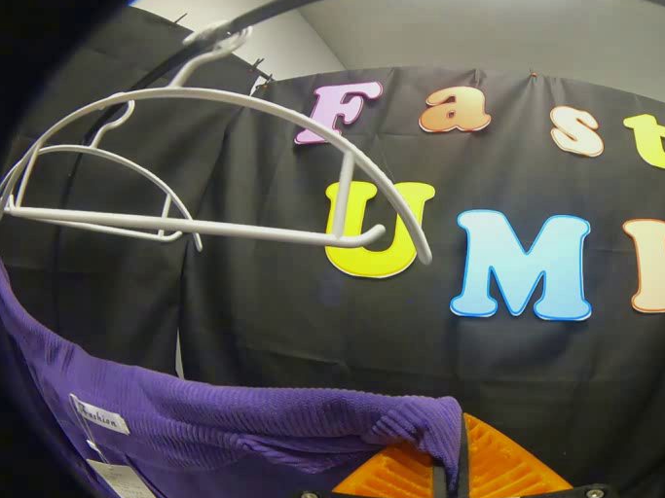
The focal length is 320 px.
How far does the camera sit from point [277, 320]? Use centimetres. 87.1
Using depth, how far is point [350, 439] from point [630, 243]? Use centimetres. 83.7
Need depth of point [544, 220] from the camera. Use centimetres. 64.3
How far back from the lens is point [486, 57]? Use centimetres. 192.4
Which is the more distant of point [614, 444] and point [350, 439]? point [614, 444]
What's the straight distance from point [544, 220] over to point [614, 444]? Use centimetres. 73.7
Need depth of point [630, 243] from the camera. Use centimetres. 51.5
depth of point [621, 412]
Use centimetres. 40.6
